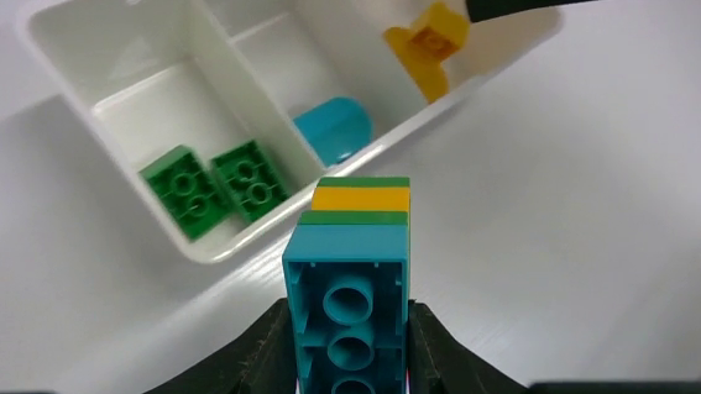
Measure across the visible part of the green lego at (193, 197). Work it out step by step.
Actual span ≈ 5.1 cm
Edge pixels: (163, 156), (215, 226)
Span in the image = √((215 − 163)² + (226 − 156)²) = 87 px
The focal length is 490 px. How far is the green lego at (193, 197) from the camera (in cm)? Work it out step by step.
Depth = focal length × actual span / span in the image = 490 × 5.1 / 87 = 28.7 cm
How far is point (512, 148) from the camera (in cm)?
41.4
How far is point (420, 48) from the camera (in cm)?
35.3
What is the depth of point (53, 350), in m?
0.271
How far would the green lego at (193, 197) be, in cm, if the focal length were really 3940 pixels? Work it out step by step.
Depth = focal length × actual span / span in the image = 3940 × 5.1 / 87 = 231.0 cm
